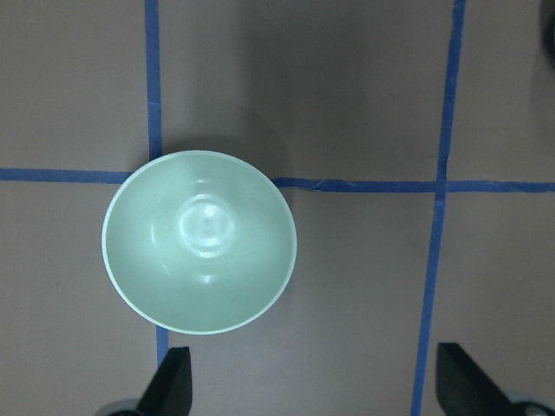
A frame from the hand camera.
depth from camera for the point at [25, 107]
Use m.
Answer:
0.303
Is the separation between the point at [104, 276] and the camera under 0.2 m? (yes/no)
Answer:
No
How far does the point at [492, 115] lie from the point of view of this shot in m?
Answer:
0.341
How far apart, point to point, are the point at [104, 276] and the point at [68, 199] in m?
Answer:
0.070
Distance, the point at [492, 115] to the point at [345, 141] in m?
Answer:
0.129
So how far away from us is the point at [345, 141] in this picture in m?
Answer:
0.333
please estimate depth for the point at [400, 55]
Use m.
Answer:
0.323
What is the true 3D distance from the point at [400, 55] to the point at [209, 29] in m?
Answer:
0.152
